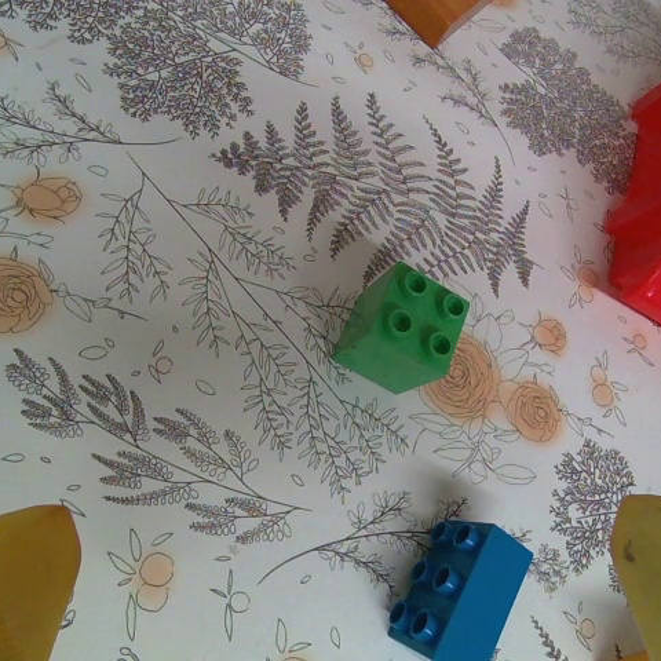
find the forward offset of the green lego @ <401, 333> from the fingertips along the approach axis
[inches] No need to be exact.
4 in or so.
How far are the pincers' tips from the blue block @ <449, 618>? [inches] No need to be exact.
The blue block @ <449, 618> is 4 in away.
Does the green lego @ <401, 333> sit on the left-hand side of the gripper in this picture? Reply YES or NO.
NO
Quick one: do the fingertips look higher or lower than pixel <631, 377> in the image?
In the image, the fingertips appear lower than pixel <631, 377>.
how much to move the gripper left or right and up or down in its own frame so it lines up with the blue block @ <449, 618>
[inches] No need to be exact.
Move 1 in to the right and 3 in down.
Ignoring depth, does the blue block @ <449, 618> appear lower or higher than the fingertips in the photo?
In the photo, the blue block @ <449, 618> appears lower than the fingertips.
